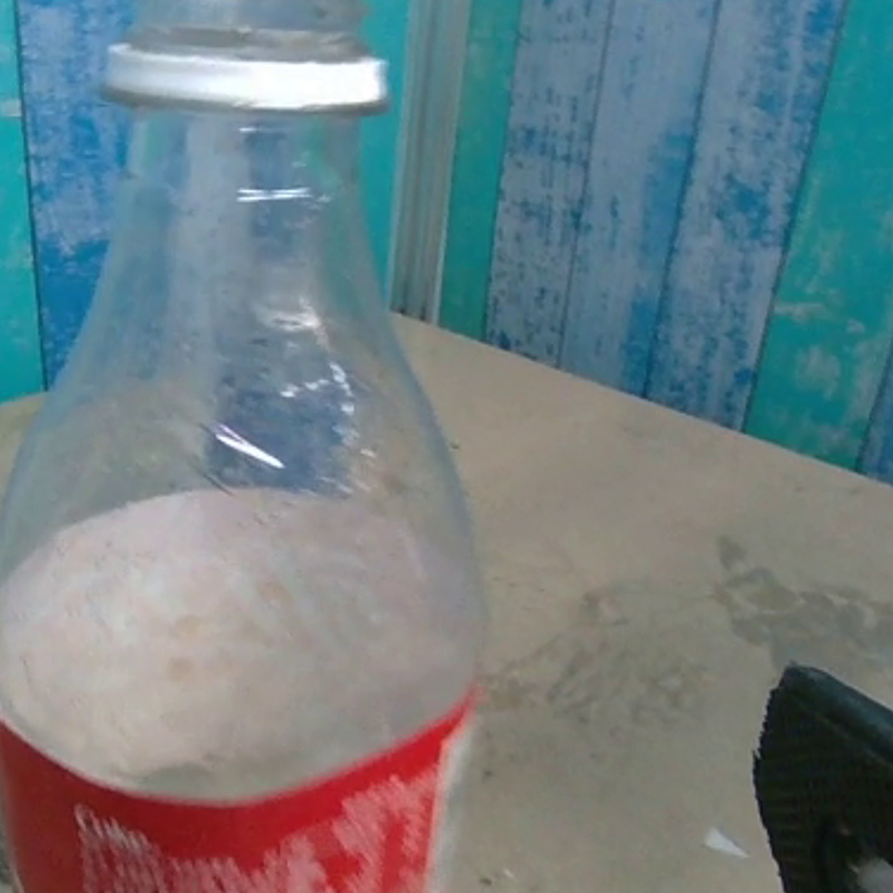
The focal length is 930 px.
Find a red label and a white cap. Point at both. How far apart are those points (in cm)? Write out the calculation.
Red label: pixel (317, 877), depth ≈ 11.1 cm
White cap: pixel (143, 74), depth ≈ 9.4 cm
Gap in the image plane ≈ 9.2 cm
Depth gap = 11.1 - 9.4 = 1.7 cm
Total distance = sqrt(gap in the image plane^2 + depth gap^2) = sqrt(9.2^2 + 1.7^2) = 9.4 cm
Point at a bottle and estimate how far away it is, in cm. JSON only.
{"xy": [226, 632], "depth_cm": 10.2}
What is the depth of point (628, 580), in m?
0.452
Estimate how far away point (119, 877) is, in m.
0.109
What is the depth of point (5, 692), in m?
0.111
